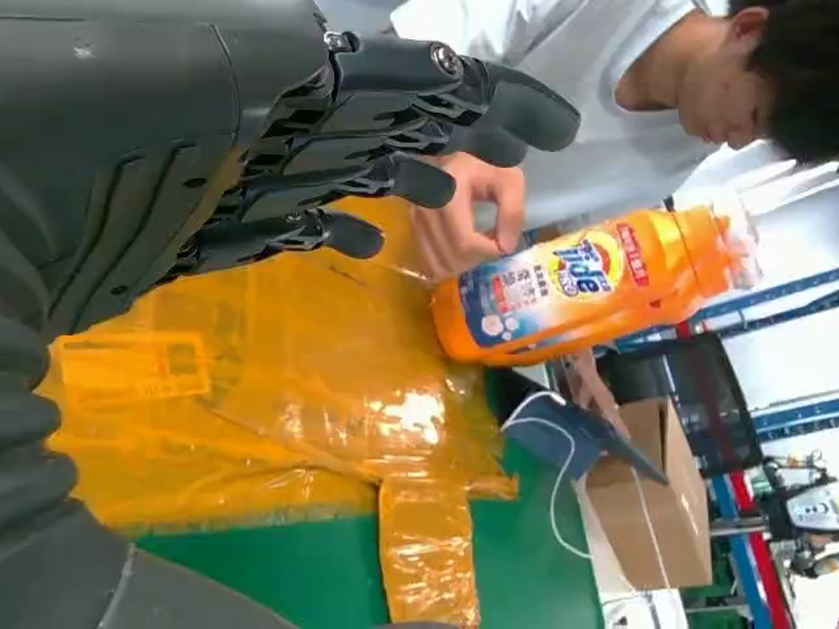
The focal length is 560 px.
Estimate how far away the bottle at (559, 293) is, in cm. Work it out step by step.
Real size: about 26.2 cm
Endpoints: (437, 328), (755, 239)
Size in pixels = sqrt((755 - 437)^2 + (328 - 239)^2) = 330 px
Distance from the camera = focal length * real size / size in pixels = 560 * 26.2 / 330 = 44.5 cm
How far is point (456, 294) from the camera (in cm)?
48.2
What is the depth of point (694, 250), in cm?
44.3
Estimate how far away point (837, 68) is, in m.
0.519
